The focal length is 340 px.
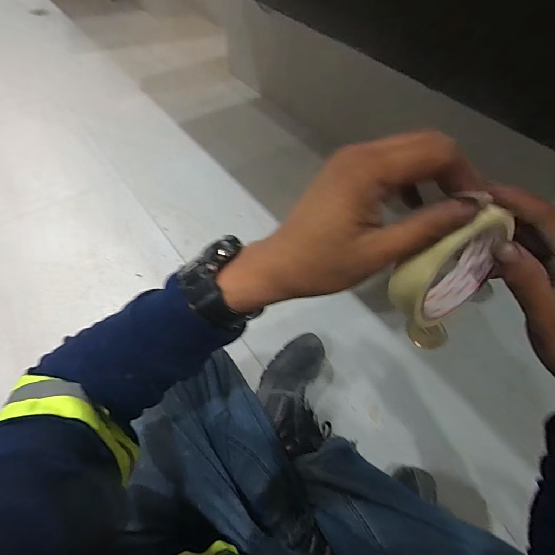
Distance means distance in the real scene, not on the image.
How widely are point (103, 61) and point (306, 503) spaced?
2.057m

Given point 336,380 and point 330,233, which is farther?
point 336,380

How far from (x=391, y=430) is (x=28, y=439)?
0.673 metres

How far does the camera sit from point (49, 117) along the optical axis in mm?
1422

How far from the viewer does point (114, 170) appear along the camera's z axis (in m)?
1.183

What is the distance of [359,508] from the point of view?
1.549ft

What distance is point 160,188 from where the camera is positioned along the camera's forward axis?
111.4 cm

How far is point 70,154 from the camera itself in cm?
126.5

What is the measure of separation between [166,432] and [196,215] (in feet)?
2.482

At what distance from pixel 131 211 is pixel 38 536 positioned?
101.8cm

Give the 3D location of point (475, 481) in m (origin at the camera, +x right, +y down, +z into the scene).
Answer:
(0.381, 0.392, 0.647)

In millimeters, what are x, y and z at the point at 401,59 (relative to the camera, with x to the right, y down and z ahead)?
(201, -351, 541)

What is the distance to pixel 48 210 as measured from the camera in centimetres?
106.9

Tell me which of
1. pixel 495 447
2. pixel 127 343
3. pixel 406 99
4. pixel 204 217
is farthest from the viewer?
pixel 204 217

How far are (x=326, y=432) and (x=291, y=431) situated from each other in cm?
10.1

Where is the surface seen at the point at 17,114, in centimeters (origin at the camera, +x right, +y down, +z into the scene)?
(-111.6, -69.8, 143.7)

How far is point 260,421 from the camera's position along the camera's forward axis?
540 millimetres

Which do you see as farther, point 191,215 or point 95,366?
point 191,215

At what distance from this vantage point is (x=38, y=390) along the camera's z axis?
0.857 feet

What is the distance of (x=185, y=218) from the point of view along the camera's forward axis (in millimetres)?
1076

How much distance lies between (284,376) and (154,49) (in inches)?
78.06

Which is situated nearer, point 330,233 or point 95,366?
point 330,233

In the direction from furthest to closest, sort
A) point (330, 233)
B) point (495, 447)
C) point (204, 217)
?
point (204, 217)
point (495, 447)
point (330, 233)
